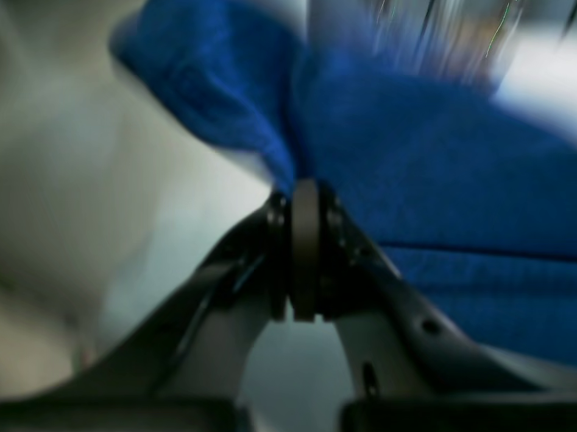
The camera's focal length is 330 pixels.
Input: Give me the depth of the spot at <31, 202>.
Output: 62.1 centimetres
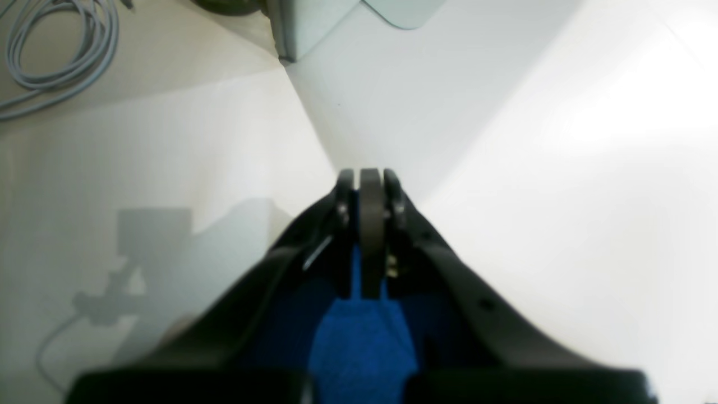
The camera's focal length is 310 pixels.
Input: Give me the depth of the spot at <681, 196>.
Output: 30.4 centimetres
